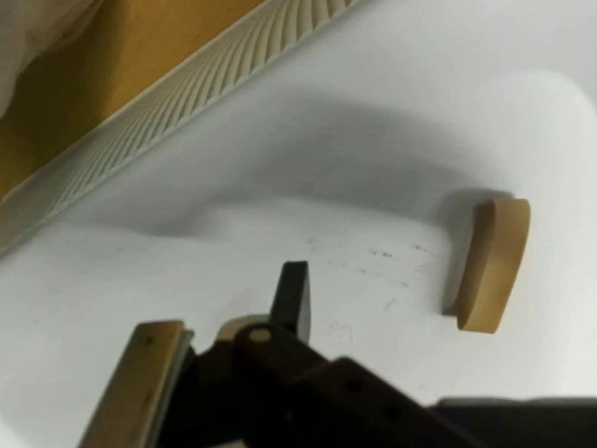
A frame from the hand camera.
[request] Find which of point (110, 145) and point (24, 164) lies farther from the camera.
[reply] The farther one is point (24, 164).
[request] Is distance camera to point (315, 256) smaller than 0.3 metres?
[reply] yes
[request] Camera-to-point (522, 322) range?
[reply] 0.216 metres.
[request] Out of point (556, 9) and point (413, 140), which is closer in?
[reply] Pretty sure it's point (556, 9).
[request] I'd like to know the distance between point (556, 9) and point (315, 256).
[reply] roughly 0.117 metres
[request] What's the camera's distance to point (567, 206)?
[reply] About 0.189 metres from the camera.
